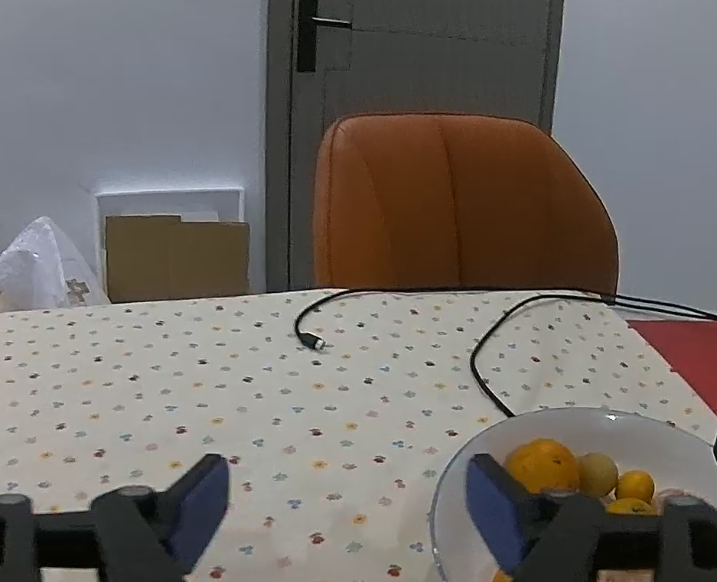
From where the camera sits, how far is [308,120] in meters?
1.631

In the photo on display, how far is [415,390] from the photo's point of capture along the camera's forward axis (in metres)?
0.411

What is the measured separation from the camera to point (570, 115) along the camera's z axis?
160.4 cm

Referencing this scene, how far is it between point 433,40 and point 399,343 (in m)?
1.376

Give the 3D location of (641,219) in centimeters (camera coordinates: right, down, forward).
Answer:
(69.8, -18.4, 127.8)

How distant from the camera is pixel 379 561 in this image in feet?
0.872

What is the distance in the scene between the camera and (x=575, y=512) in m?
0.088

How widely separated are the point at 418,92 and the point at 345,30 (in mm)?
289

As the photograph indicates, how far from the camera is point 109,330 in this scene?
1.546ft

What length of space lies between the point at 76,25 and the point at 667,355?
168.2 centimetres

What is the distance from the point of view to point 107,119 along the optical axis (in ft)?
5.043

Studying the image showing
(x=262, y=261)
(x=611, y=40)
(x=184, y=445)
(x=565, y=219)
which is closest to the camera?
(x=184, y=445)

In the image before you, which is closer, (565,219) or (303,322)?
(303,322)

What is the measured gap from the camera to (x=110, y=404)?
1.227 feet

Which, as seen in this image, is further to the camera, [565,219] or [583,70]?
[583,70]

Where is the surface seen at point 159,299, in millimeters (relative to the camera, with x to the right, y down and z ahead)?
(-616, 21, 1693)

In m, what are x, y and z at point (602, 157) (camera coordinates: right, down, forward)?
(0.672, -0.378, 1.444)

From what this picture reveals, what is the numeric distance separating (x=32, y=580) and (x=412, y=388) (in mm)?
364

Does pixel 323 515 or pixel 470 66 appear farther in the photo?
pixel 470 66

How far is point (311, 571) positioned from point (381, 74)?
1.558 m

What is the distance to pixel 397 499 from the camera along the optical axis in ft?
1.009

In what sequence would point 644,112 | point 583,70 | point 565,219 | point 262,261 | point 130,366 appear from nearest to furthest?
point 130,366
point 565,219
point 644,112
point 583,70
point 262,261

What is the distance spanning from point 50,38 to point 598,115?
160.6 cm
